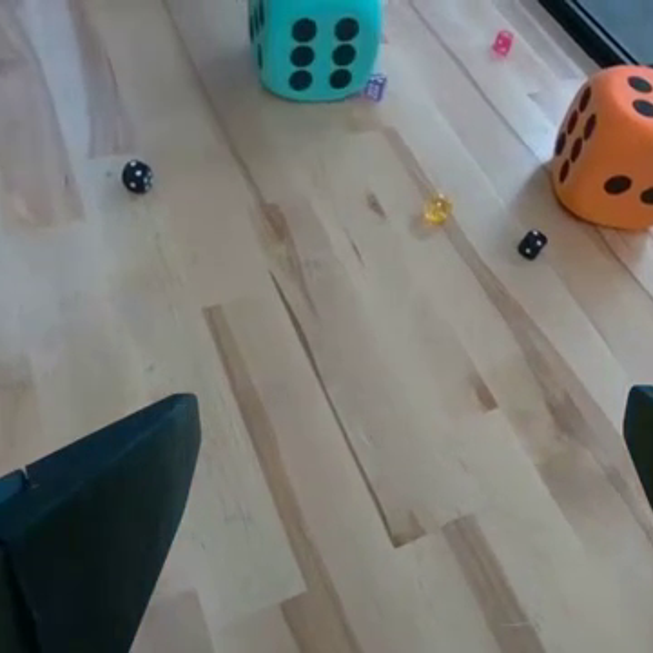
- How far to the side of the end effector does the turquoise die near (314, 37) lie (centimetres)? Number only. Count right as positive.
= -4.8
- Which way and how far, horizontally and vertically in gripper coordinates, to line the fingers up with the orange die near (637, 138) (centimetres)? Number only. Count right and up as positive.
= +15.1, +3.5
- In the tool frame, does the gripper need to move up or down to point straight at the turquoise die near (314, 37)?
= up
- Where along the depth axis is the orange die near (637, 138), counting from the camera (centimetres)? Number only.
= 35.7
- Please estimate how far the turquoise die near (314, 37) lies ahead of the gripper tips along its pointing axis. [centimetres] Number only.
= 33.3
